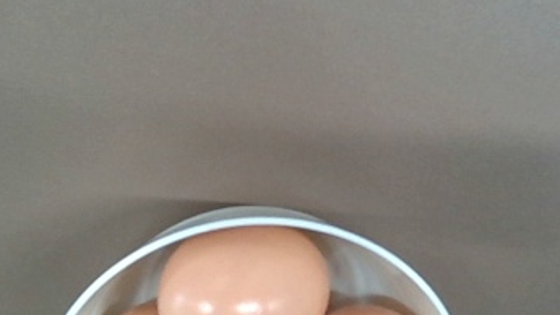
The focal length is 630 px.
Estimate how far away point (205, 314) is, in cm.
15.9
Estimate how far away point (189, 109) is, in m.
0.19
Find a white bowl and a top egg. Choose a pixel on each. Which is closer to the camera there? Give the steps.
White bowl: at (369, 271), depth ≈ 19.6 cm
Top egg: at (245, 289), depth ≈ 16.1 cm
Comparison: 16.1 < 19.6
Closer to the camera: top egg
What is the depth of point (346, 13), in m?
0.18
